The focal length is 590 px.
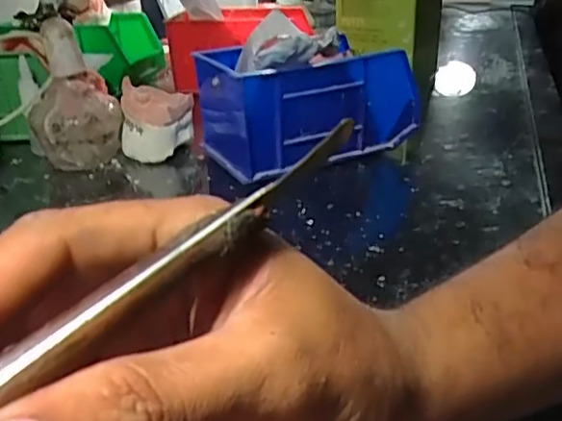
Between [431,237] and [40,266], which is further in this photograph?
[431,237]

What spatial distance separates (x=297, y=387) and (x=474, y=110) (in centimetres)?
54.8

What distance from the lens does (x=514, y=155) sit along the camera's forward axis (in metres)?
0.494

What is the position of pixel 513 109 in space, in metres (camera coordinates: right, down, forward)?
(0.244, -0.107, 0.618)

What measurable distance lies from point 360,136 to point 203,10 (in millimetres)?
286

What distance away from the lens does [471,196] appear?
0.430 m

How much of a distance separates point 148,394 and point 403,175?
382 millimetres

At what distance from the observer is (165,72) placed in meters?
0.783

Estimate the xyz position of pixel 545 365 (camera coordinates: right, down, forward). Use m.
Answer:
(0.090, 0.053, 0.201)

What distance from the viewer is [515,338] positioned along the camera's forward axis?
19.4 cm

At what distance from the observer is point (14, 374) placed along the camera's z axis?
0.108 metres

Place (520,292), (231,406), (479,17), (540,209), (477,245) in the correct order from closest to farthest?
(231,406) < (520,292) < (477,245) < (540,209) < (479,17)

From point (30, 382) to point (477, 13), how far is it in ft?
4.171

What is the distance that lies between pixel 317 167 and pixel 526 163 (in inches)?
6.71

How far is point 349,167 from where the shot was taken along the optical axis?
0.480 metres

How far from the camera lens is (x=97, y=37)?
0.679 meters

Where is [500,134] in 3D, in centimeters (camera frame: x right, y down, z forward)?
(20.3, -7.1, 54.4)

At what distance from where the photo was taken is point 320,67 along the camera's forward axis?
447 mm

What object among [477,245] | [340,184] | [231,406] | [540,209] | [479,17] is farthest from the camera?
[479,17]

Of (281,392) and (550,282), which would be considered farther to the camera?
(550,282)

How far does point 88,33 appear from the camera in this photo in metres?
0.678

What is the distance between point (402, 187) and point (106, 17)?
1.583ft

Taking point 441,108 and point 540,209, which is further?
point 441,108
